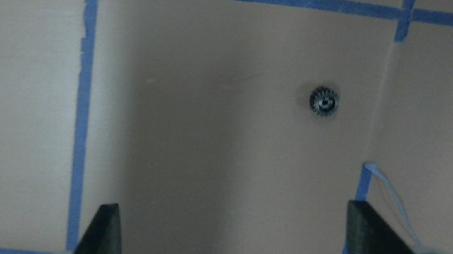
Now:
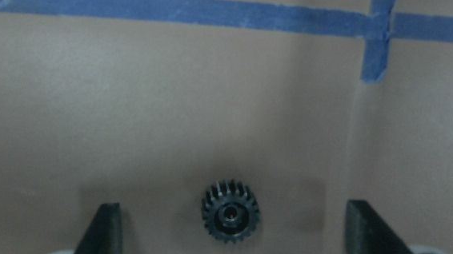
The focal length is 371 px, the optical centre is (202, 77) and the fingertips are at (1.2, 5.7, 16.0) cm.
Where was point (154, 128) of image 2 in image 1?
[291, 60]
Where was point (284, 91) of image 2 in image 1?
[355, 45]
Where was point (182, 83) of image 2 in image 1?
[307, 39]
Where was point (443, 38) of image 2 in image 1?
[438, 23]
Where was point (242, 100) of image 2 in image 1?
[335, 49]
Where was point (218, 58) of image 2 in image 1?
[325, 27]
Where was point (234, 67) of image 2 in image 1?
[333, 32]
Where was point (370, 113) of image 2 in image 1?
[396, 58]
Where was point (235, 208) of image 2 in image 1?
[327, 100]
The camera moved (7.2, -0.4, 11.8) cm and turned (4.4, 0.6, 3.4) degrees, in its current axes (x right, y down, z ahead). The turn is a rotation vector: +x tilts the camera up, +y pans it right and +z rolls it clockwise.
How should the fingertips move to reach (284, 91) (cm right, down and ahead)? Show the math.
Match in image 1: (355, 45)
Lens distortion: small
Without the rotation = (355, 45) rotated by (-4.4, -0.6, -3.4) degrees = (348, 65)
Shift in x = 348 - 284 = 64 px
Pixels from centre = 348 - 202 = 146 px
Depth = (focal length · move right - pixels from centre · move ahead) / shift = (371 · 7.2 - 146 · 11.8) / 64 = (2671.2 - 1722.8) / 64 = 948.4 / 64 = 14.8 cm
Right of the camera = (x - centre x) · depth / focal length = (284 - 202) · 14.8 / 371 = 3.3 cm
Down from the camera = (y - centre y) · depth / focal length = (91 - 77) · 14.8 / 371 = 0.6 cm
Offset = (right, down, depth) - fingertips = (3.3, 0.6, 14.8) - (1.2, 5.7, 16.0) = (2.1, -5.1, -1.2) cm
Between the fingers? no
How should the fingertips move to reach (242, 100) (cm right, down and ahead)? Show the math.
Match in image 1: (335, 49)
Lens distortion: small
Without the rotation = (335, 49) rotated by (-4.4, -0.6, -3.4) degrees = (329, 70)
Shift in x = 329 - 242 = 87 px
Pixels from centre = 329 - 202 = 127 px
Depth = (focal length · move right - pixels from centre · move ahead) / shift = (371 · 7.2 - 127 · 11.8) / 87 = (2671.2 - 1498.6) / 87 = 1172.6 / 87 = 13.5 cm
Right of the camera = (x - centre x) · depth / focal length = (242 - 202) · 13.5 / 371 = 1.5 cm
Down from the camera = (y - centre y) · depth / focal length = (100 - 77) · 13.5 / 371 = 0.8 cm
Offset = (right, down, depth) - fingertips = (1.5, 0.8, 13.5) - (1.2, 5.7, 16.0) = (0.3, -4.9, -2.5) cm
Between the fingers? no
